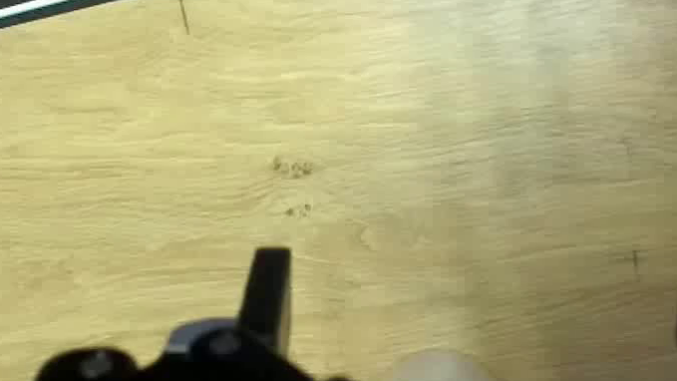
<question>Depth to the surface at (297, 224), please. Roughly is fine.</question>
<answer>The surface at (297, 224) sits about 18 in away.</answer>
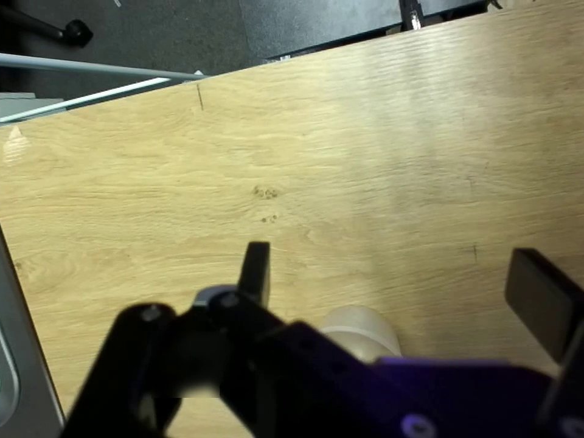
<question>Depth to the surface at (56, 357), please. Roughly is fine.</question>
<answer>The surface at (56, 357) sits about 22 in away.</answer>
